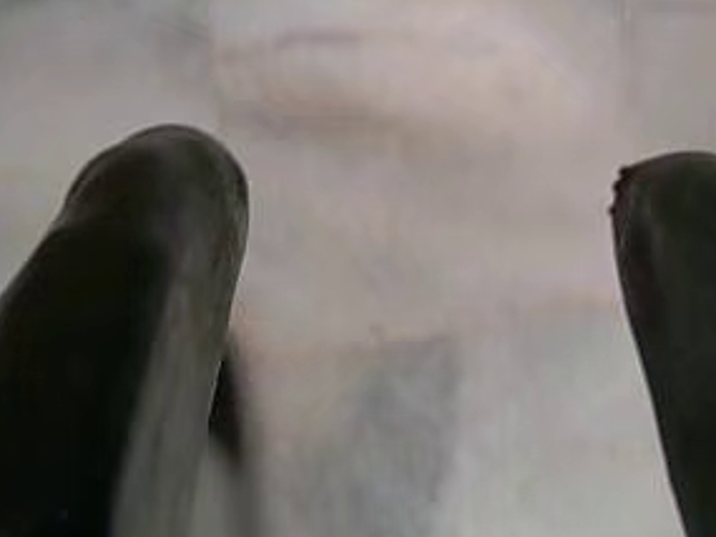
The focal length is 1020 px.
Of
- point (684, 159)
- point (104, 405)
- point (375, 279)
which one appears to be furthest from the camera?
point (375, 279)

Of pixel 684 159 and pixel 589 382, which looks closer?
pixel 684 159

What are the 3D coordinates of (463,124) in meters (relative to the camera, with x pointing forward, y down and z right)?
(0.675, -0.097, 0.070)

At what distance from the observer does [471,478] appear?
68.1 cm

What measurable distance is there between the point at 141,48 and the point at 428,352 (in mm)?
279

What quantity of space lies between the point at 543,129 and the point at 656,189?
1.956ft

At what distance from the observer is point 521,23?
0.67 metres

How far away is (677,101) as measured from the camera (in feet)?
2.22

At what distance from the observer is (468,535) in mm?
683

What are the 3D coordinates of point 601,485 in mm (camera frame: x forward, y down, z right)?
(681, 139, 158)

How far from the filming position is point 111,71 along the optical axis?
0.67m

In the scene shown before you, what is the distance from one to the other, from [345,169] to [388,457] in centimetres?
19.0

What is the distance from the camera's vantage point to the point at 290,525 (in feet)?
2.24

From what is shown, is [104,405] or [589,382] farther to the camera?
[589,382]

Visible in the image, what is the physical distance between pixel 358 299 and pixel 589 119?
0.20 m

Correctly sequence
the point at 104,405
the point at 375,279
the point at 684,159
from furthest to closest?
1. the point at 375,279
2. the point at 684,159
3. the point at 104,405

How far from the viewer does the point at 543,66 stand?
2.212 feet

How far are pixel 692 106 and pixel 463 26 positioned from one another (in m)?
0.16

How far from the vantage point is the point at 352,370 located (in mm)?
679

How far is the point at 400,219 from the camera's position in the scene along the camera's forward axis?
677 millimetres

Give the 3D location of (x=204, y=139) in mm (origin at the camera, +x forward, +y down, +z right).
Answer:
(96, -12, -15)

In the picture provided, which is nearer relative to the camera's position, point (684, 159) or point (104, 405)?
point (104, 405)

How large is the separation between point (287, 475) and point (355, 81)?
0.860ft
